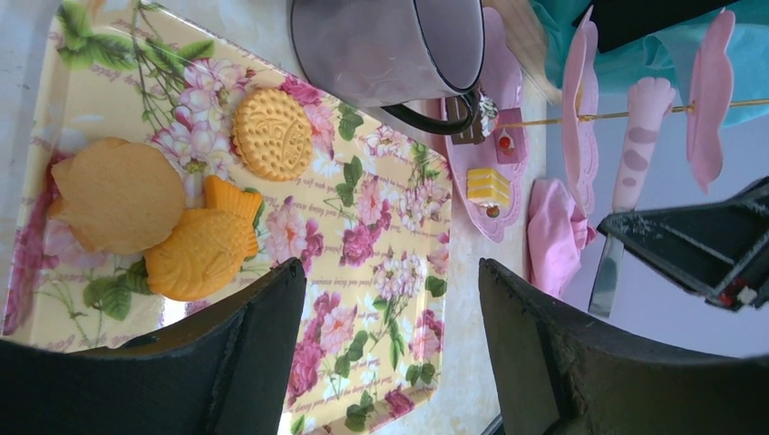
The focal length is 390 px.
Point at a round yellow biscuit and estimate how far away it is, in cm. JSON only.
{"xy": [272, 133], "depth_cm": 20.2}
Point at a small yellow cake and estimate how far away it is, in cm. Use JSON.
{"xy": [488, 185], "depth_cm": 40.7}
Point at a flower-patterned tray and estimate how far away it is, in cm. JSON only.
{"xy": [398, 263], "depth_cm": 31.8}
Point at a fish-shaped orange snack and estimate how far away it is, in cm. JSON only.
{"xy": [203, 249], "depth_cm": 16.3}
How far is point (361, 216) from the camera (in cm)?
27.8
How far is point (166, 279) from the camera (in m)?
0.15
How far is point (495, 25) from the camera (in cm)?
44.1
